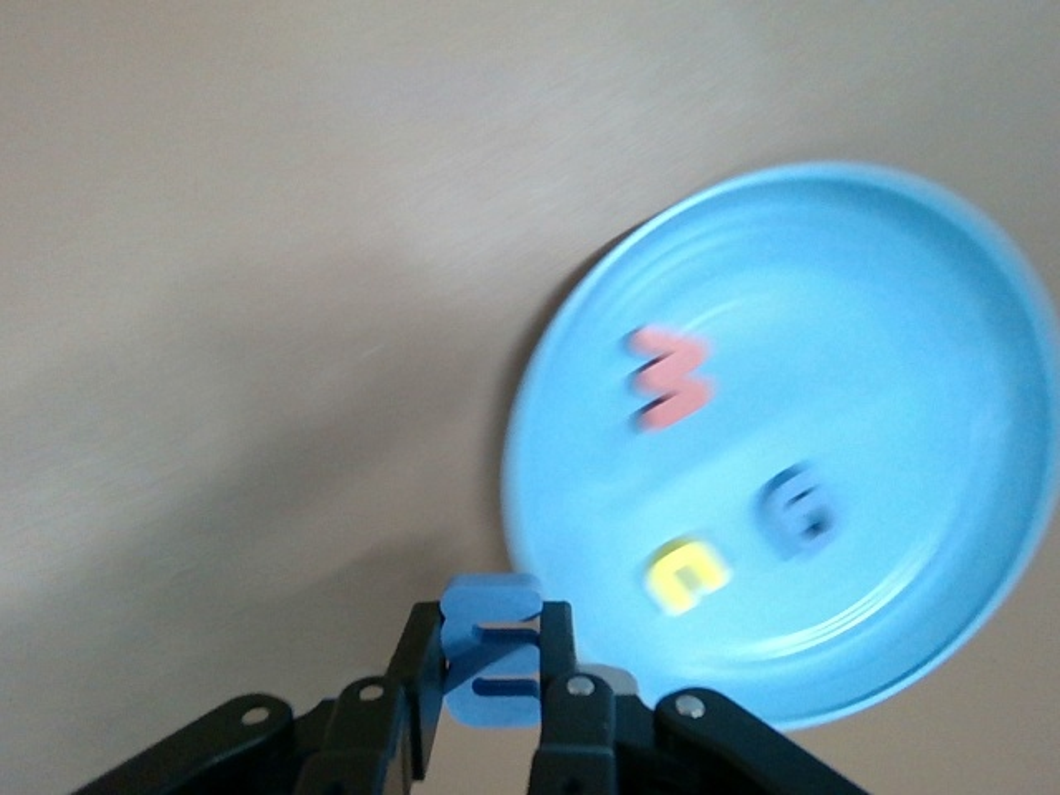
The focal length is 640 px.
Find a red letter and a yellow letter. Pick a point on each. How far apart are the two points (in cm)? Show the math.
Red letter: pixel (669, 380), depth ≈ 22.0 cm
Yellow letter: pixel (686, 572), depth ≈ 23.4 cm
Difference in the image plane ≈ 7.1 cm
Depth difference = 23.4 − 22.0 = 1.4 cm
Straight-line distance = √(difference in the image plane² + depth difference²) = √(7.1² + 1.4²) = 7.2 cm
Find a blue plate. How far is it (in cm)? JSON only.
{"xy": [928, 297], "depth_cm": 22.5}
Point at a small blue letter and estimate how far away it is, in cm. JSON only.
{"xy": [491, 651], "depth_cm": 15.0}
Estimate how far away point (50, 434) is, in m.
0.206
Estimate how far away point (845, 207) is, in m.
0.210
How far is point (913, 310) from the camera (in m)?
0.227
